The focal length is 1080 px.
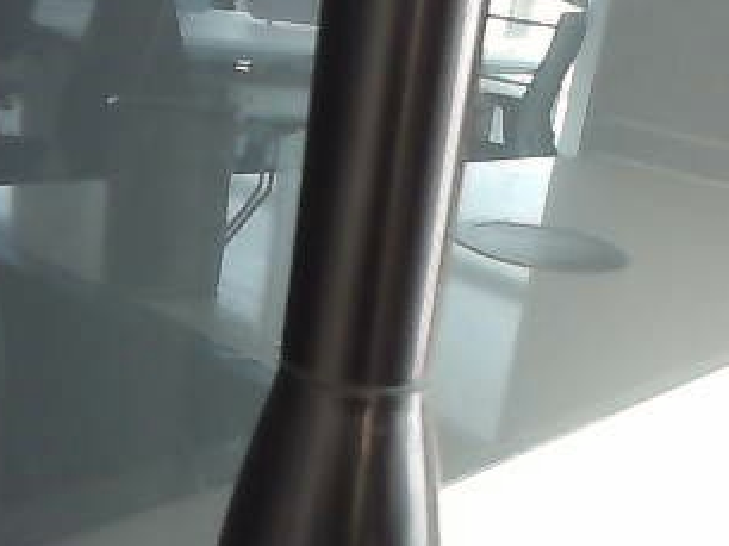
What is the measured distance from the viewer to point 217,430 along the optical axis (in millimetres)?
248

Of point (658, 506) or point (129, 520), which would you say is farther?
point (658, 506)

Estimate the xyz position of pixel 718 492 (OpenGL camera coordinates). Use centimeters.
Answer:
(15.1, -9.3, -44.8)

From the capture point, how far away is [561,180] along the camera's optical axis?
342mm

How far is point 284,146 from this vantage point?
9.30 inches

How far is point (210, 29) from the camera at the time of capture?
0.22 metres

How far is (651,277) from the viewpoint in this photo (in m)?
0.40

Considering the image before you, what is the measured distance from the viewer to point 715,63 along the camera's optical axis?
0.40 meters

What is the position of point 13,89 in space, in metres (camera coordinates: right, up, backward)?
(-0.060, 0.031, -0.195)

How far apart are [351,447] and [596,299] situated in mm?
289

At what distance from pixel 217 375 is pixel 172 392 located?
1.1 cm

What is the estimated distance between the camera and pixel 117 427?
0.757ft

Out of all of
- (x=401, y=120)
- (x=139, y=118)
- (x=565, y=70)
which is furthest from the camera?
(x=565, y=70)

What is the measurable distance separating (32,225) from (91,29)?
3.7 cm

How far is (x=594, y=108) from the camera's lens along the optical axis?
0.34 metres

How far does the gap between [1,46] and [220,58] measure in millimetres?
44

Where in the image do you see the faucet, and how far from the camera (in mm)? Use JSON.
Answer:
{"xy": [353, 246], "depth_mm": 97}

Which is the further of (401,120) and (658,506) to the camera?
(658,506)
